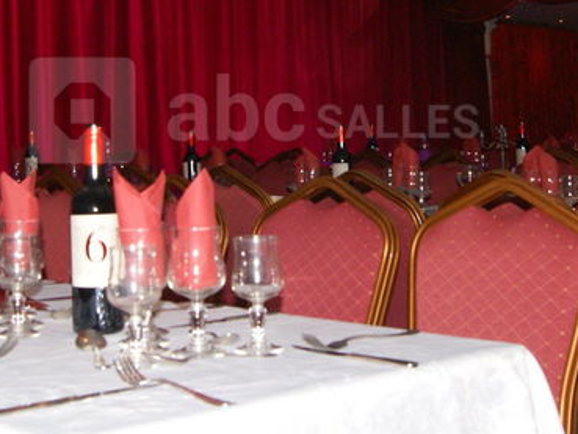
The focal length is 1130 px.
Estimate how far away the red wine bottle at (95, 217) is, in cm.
165.3
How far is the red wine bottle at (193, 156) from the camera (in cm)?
475.0
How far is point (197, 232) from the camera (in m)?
1.43
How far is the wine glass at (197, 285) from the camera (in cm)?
146.0
